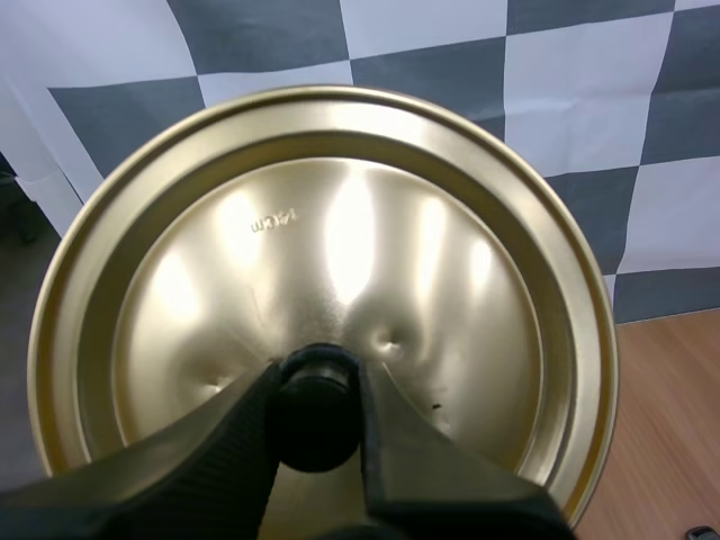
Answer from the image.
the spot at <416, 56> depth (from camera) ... 0.435 metres
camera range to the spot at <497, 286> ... 0.155 metres
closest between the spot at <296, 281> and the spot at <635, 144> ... the spot at <296, 281>
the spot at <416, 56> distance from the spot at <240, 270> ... 0.365 metres
